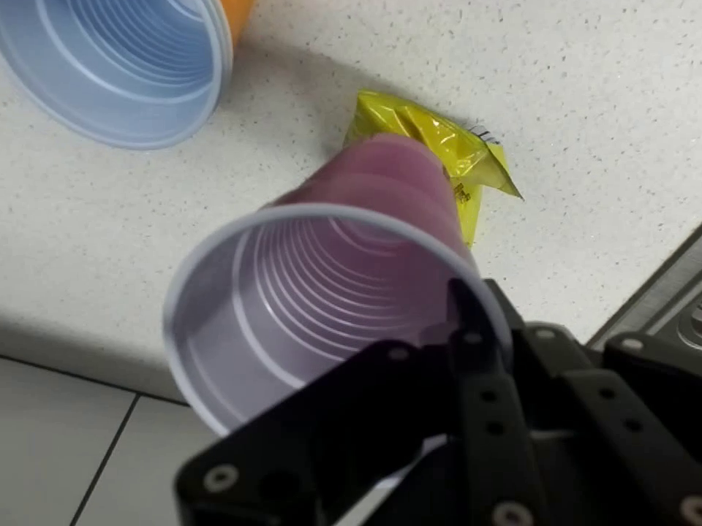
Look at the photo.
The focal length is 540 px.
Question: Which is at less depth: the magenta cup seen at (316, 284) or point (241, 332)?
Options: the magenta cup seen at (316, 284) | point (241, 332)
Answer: point (241, 332)

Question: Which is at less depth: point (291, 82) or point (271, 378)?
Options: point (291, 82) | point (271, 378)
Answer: point (271, 378)

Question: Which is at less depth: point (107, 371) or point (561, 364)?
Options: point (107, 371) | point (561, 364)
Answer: point (561, 364)

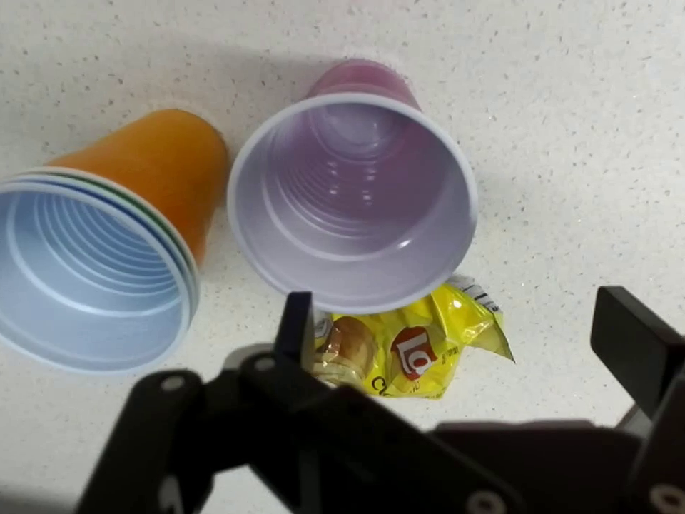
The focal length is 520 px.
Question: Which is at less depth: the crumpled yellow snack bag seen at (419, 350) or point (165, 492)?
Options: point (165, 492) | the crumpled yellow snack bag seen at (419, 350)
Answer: point (165, 492)

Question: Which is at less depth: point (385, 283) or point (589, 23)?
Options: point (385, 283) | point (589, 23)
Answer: point (385, 283)

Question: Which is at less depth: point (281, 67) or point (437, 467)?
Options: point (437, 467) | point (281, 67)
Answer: point (437, 467)

